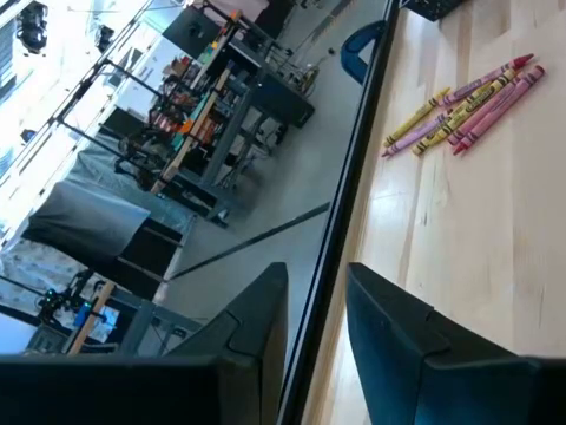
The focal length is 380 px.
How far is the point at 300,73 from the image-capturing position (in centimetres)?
418.1

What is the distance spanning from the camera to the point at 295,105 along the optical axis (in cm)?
363.7

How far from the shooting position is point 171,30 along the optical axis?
3383mm

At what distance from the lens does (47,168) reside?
11.723 ft

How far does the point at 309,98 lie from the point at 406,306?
163.29 inches

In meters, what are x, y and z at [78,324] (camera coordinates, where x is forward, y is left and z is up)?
(2.009, 1.084, -0.590)

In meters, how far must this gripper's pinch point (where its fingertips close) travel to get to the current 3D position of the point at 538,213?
0.21

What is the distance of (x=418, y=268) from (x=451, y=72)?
236 mm

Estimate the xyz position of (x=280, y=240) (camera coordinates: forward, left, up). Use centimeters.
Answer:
(285.1, 2.3, -20.6)

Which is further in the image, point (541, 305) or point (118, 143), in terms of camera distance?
point (118, 143)

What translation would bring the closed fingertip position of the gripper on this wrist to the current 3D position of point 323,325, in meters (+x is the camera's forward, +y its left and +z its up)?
(0.269, -0.029, -0.092)

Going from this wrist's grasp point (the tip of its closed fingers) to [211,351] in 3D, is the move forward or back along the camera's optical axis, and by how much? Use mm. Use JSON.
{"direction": "back", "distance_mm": 51}

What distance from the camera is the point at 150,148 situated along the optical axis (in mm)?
3220

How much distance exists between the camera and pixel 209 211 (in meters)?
3.59

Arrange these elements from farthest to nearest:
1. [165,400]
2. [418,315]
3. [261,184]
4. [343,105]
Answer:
[261,184] → [343,105] → [418,315] → [165,400]

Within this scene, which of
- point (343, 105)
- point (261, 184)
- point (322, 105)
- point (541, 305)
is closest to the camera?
point (541, 305)

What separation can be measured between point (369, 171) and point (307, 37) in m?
4.39

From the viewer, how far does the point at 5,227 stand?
3.46m

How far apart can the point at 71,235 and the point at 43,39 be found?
209.4cm

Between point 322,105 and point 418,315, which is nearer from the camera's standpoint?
point 418,315

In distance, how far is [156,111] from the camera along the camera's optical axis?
3.27m

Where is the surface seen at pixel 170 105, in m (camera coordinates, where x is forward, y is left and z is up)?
(3.297, 0.971, 0.920)

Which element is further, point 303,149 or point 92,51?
point 92,51

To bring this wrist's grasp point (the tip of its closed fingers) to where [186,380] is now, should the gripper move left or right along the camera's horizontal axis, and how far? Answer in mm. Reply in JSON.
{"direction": "left", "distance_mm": 19}

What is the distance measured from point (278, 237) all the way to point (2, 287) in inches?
78.62

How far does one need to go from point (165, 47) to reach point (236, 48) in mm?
776

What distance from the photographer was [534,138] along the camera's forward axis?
27.9cm
